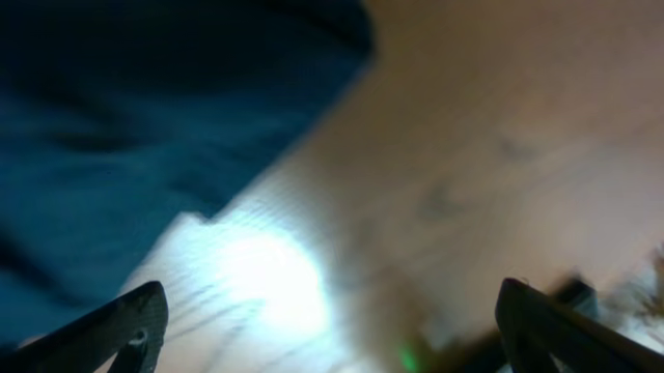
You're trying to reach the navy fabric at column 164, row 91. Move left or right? Left.
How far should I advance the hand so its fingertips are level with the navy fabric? 11.1 cm.
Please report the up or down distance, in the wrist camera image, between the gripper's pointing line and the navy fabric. Up: 4.2 cm.
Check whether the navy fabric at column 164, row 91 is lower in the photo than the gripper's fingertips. No.
